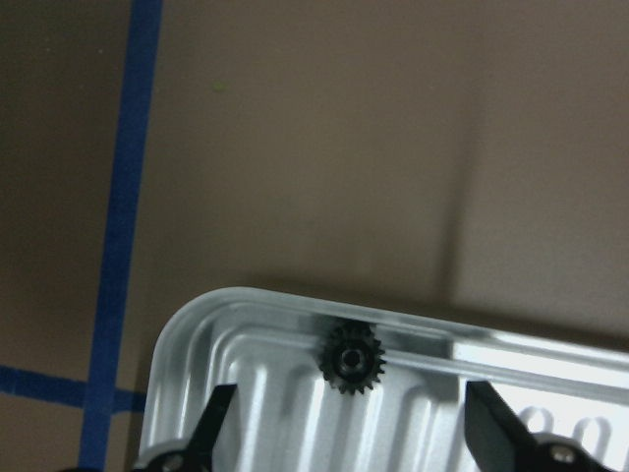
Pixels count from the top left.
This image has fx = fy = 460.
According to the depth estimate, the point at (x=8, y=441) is 16.3 cm from the camera.
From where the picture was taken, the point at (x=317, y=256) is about 15.5 cm away.
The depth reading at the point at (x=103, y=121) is 15.2 cm.
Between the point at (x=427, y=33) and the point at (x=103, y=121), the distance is 11.0 cm.
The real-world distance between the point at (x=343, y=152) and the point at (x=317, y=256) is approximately 3.6 cm.
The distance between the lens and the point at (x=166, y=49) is 14.9 cm.
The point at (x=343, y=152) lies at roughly 15.1 cm from the camera.
